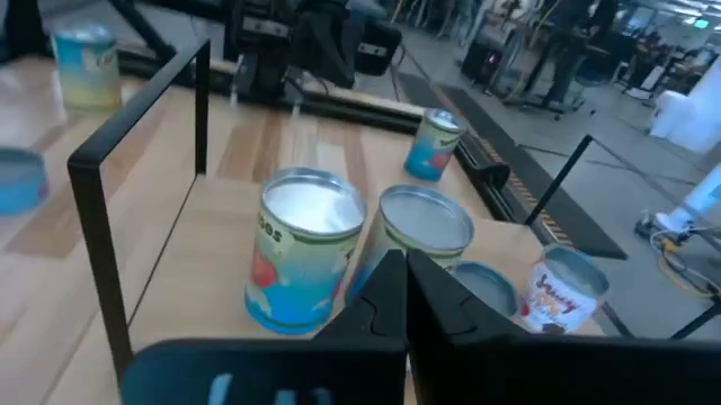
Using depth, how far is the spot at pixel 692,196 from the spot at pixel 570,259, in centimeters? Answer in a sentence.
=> As the crow flies, the spot at pixel 692,196 to the spot at pixel 570,259 is 331.8 centimeters.
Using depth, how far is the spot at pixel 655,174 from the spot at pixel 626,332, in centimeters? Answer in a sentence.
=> As the crow flies, the spot at pixel 655,174 to the spot at pixel 626,332 is 271.3 centimeters.
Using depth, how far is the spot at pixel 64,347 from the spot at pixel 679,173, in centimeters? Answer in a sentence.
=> As the crow flies, the spot at pixel 64,347 to the spot at pixel 679,173 is 493.0 centimeters.
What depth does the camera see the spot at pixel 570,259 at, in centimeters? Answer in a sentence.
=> The spot at pixel 570,259 is at a depth of 34.1 centimeters.
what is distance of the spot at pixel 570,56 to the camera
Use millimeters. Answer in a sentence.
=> The distance between the lens and the spot at pixel 570,56 is 3963 millimeters.
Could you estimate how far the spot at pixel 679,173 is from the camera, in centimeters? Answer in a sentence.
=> The spot at pixel 679,173 is at a depth of 374.2 centimeters.
